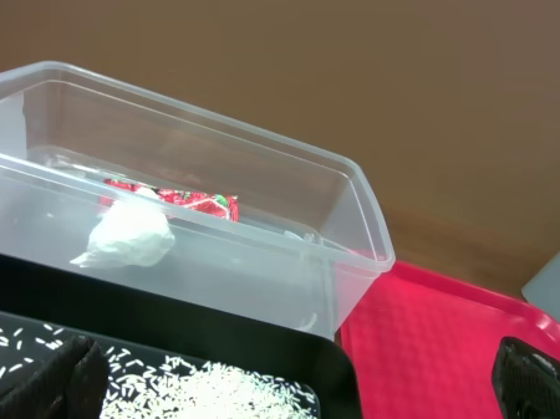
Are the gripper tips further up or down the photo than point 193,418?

The gripper tips are further up in the photo.

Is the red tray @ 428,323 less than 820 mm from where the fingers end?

Yes

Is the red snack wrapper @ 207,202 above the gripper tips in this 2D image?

Yes.

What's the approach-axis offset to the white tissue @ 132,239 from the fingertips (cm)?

15.3 cm in the pointing direction.

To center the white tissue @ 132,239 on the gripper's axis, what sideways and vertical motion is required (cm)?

Move 10.7 cm to the left and 5.5 cm down.

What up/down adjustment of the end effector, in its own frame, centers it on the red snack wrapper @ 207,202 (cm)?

Move 10.0 cm down.

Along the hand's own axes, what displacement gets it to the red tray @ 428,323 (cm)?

The hand-frame displacement from the fingertips to the red tray @ 428,323 is 13.0 cm to the right, 20.8 cm down and 25.0 cm forward.

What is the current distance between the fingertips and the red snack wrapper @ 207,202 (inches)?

My estimate: 13.4 in.

